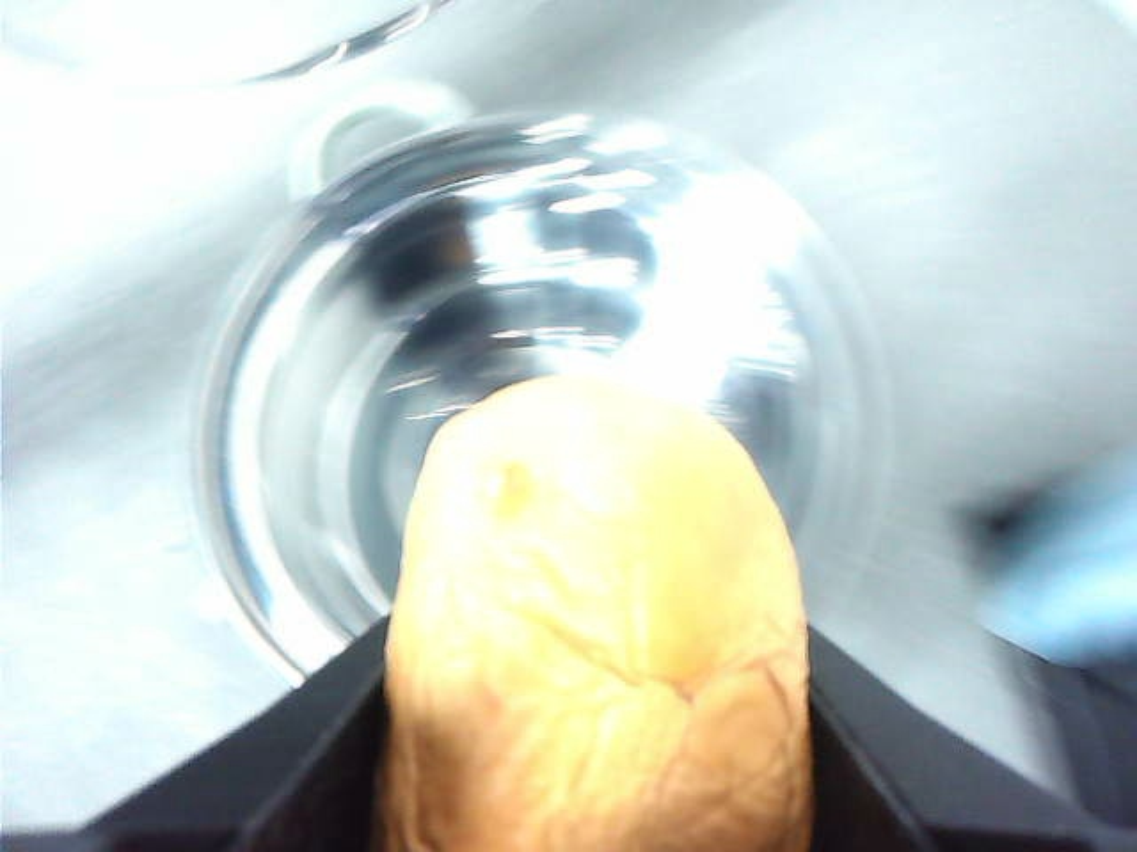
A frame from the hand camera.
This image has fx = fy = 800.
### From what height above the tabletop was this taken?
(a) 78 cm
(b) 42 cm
b

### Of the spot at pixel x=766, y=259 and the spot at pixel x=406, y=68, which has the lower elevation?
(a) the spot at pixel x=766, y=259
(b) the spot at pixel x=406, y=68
b

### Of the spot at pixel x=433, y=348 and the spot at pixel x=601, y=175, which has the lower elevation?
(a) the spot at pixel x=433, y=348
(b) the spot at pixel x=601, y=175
a

